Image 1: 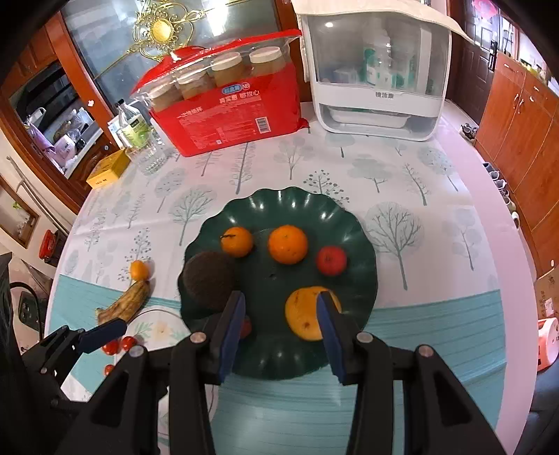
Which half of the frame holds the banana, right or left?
Left
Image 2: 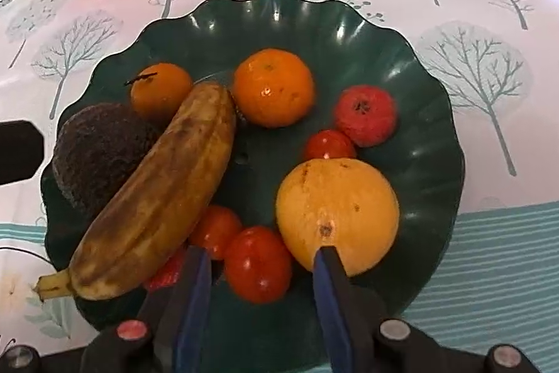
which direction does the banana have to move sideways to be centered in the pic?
Right
